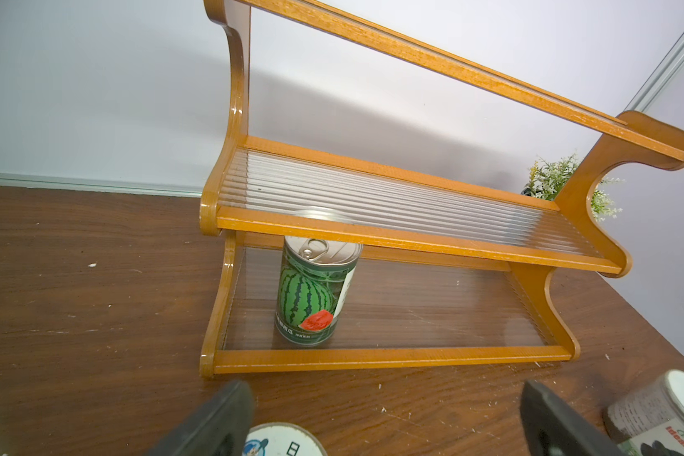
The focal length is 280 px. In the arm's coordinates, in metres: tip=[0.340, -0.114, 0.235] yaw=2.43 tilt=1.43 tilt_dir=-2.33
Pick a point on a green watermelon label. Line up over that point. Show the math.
Green watermelon label: pixel (313, 294)
Where the gripper would land: below the picture
Offset right in the picture ~ -0.030 m
Offset up in the picture ~ 0.133 m
Picture right, in the arm's axes = (cos(yaw), sin(yaw)) = (cos(2.43), sin(2.43)) = (-0.757, 0.653)
Picture up, in the arm's axes = (-sin(yaw), cos(yaw)) = (-0.653, -0.757)
Move = offset right * picture right + offset up * picture up = -0.030 * (-0.757, 0.653) + 0.133 * (-0.653, -0.757) = (-0.064, -0.120) m
Goal = tip + move = (0.340, -0.114) + (-0.064, -0.120) = (0.276, -0.234) m
Length of the move = sqrt((-0.064)**2 + (-0.120)**2) = 0.136 m
Lined up before moving (within 0.02 m)? 0.136 >= 0.02, so no
